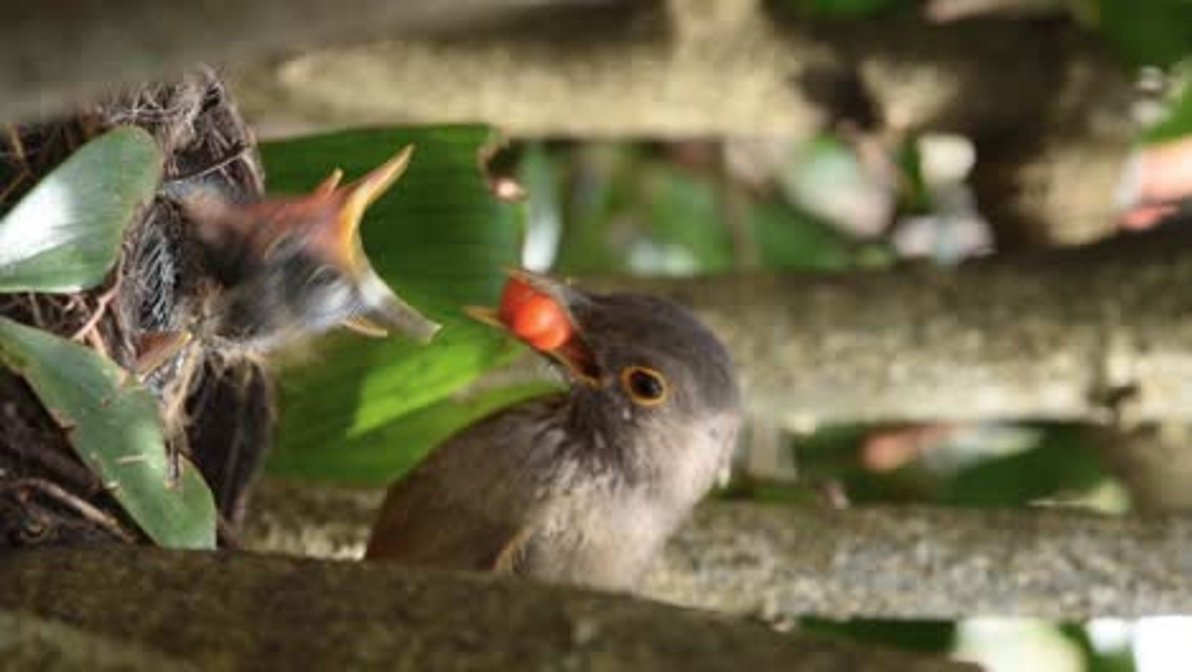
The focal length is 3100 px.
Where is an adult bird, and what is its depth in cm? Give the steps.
Pixel: (576, 446)
Edges: (408, 563), (714, 337)
Size in pixels = √((714 − 408)² + (563 − 337)²) = 380 px
Physical size ≈ 6.3 cm
Depth = focal length × physical size ÷ size in pixels = 3100 × 6.3 ÷ 380 = 51.4 cm
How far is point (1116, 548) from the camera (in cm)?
51.0
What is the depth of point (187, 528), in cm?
44.0
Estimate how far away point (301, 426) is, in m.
0.536
